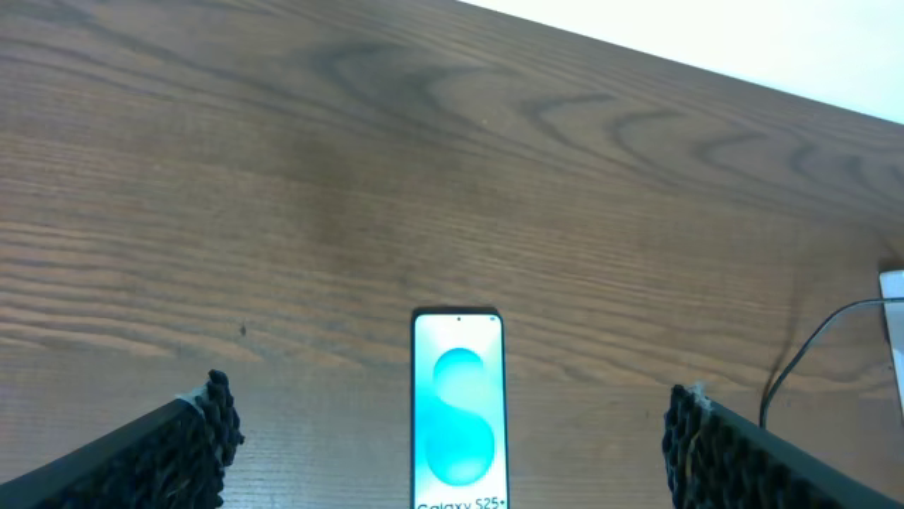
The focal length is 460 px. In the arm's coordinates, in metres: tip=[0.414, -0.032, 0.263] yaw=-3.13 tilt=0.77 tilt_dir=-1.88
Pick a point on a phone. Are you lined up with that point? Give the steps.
Phone: pixel (459, 422)
Going straight down, the gripper lands at: (350, 388)
Gap right in the picture ≈ 0.083 m
Gap up in the picture ≈ -0.025 m
Picture right, in the arm's axes = (cos(yaw), sin(yaw)) = (cos(-3.13), sin(-3.13)) = (-1.000, -0.012)
Picture up, in the arm's axes = (-sin(yaw), cos(yaw)) = (0.012, -1.000)
Move = gap right · picture right + gap up · picture up = 0.083 · (-1.000, -0.012) + (-0.025) · (0.012, -1.000) = (-0.083, 0.024) m
Target = tip + move = (0.414, -0.032) + (-0.083, 0.024) = (0.331, -0.008) m
Length of the move = √((-0.083)² + 0.024²) = 0.086 m
Lined up (within 0.02 m)? 0.086 ≥ 0.02, so no
